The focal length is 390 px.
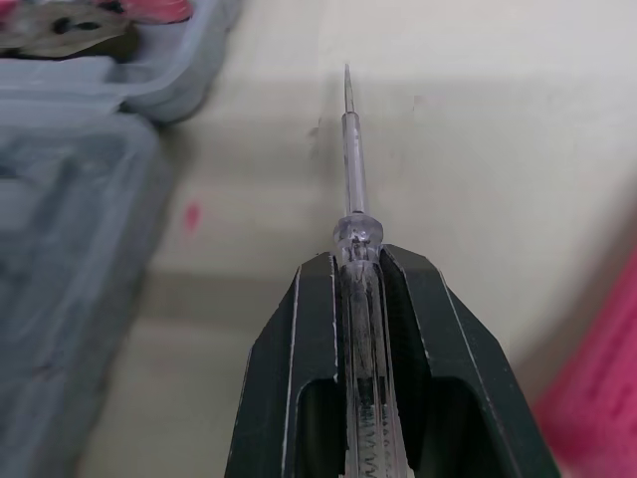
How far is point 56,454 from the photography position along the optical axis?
0.090m

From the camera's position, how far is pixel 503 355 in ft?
0.204

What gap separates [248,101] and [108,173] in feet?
0.190

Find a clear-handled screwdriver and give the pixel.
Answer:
[350, 149]

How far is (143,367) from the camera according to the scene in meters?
0.111

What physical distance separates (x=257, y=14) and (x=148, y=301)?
134mm

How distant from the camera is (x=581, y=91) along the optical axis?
0.143m

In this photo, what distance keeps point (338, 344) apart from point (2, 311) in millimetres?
107

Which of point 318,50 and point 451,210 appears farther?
point 318,50

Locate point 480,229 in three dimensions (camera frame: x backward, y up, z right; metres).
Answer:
(-0.122, 0.004, 0.051)

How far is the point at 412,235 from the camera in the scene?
0.123 metres

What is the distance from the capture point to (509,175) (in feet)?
0.426

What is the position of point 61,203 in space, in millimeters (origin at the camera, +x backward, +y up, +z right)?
(-126, 12, -85)

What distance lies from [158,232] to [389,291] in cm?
7.9

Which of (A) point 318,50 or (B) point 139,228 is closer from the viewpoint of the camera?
(B) point 139,228

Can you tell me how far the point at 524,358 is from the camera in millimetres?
103

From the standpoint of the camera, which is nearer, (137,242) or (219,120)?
(137,242)

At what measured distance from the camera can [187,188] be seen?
136mm
